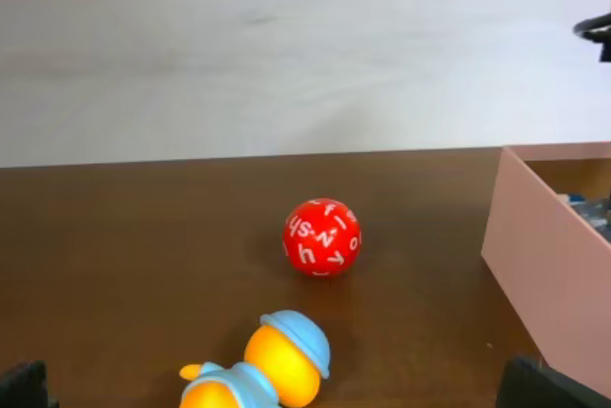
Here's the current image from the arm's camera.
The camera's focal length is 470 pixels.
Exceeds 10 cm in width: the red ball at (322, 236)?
No.
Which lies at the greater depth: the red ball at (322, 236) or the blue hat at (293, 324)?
red ball
